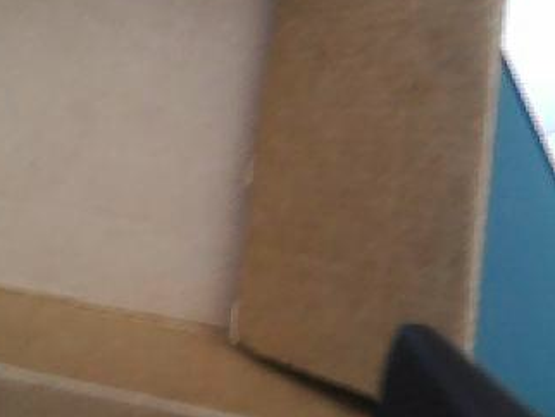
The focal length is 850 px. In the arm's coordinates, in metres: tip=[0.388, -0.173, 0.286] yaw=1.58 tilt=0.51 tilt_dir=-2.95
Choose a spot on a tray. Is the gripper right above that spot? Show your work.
Tray: pixel (68, 78)
Where the gripper would land: (221, 317)
Offset right in the image ≈ -0.064 m
Offset up in the image ≈ 0.096 m
Image right, in the arm's axes = (cos(yaw), sin(yaw)) = (cos(1.58), sin(1.58)) = (-0.009, 1.000)
Image up, in the arm's axes = (-sin(yaw), cos(yaw)) = (-1.000, -0.009)
Move = offset right × image right + offset up × image up = -0.064 × (-0.009, 1.000) + 0.096 × (-1.000, -0.009) = (-0.095, -0.065) m
Target = tip + move = (0.388, -0.173) + (-0.095, -0.065) = (0.293, -0.238) m
Distance to move = √((-0.095)² + (-0.065)²) = 0.115 m
Lined up (within 0.02 m)? 0.115 ≥ 0.02, so no
